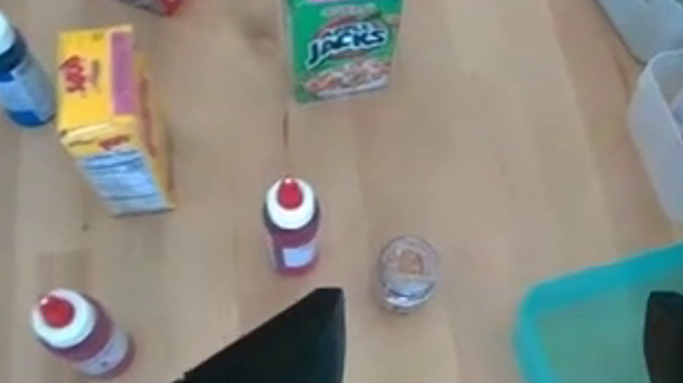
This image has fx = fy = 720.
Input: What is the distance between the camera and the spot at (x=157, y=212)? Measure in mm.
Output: About 518 mm.
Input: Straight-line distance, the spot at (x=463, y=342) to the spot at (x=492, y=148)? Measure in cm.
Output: About 15.6 cm.
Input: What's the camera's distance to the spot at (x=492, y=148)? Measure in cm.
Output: About 55.3 cm.
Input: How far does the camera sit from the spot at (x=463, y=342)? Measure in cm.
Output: About 48.8 cm.
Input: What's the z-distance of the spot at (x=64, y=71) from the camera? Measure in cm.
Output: About 41.7 cm.
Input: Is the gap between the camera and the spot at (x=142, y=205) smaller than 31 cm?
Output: No.
